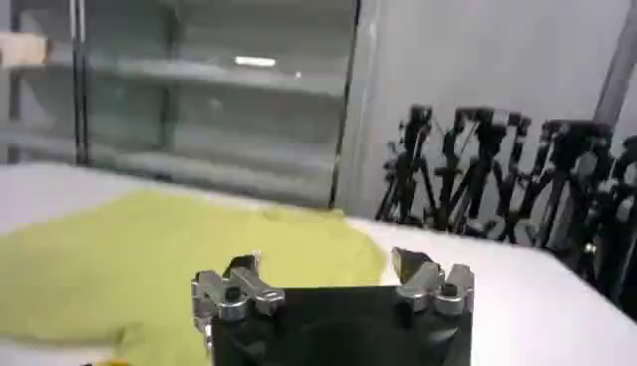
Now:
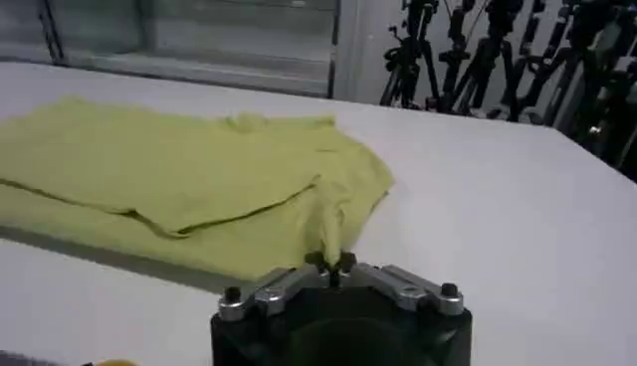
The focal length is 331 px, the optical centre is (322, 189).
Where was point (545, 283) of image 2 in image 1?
out of view
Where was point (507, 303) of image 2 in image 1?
out of view
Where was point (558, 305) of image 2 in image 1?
out of view
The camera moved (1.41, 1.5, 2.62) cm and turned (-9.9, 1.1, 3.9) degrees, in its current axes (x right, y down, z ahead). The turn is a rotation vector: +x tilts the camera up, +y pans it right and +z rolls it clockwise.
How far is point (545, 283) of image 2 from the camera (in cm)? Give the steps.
In image 1: out of view, so can't triangulate
Depth by eye: about 25.4 cm
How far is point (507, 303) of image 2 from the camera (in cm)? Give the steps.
In image 1: out of view, so can't triangulate
Depth by eye: about 23.3 cm
